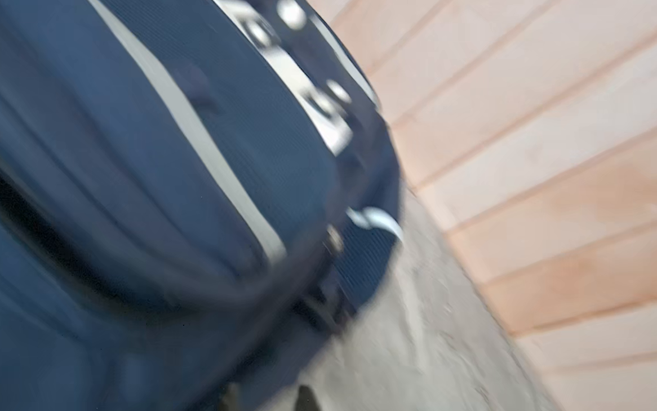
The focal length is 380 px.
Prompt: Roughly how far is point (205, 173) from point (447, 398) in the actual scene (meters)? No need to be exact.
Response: approx 0.32 m

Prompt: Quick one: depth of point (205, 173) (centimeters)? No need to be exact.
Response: Approximately 14 cm.

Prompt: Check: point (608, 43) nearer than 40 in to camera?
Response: yes

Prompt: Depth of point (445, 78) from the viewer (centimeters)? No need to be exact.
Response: 46 cm, roughly.

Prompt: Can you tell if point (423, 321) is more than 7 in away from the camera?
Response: yes

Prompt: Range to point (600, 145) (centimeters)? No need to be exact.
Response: That's 42 cm.

